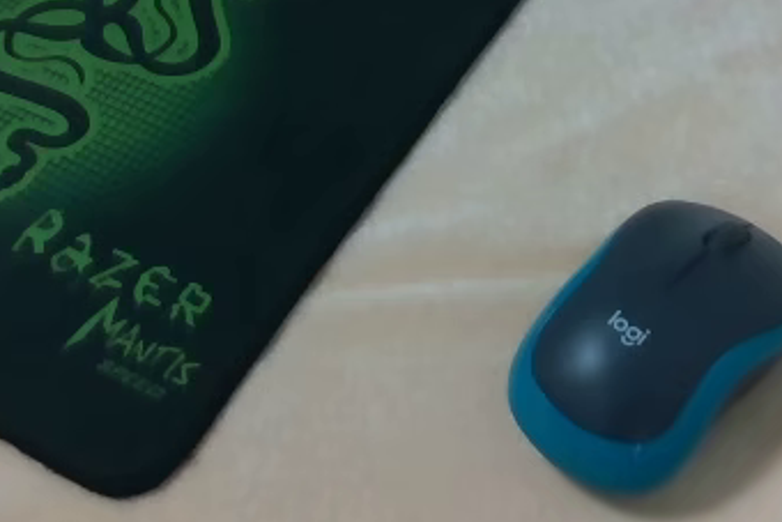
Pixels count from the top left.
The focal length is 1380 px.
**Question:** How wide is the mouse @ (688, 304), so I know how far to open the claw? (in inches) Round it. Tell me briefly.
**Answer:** For the mouse @ (688, 304), the width is 2 in.

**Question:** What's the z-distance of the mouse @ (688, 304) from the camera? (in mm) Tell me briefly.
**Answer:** In this image, the depth of the mouse @ (688, 304) is roughly 374 mm.

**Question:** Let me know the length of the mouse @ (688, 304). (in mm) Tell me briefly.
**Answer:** The true length of the mouse @ (688, 304), not its pixel size, is 90 mm.

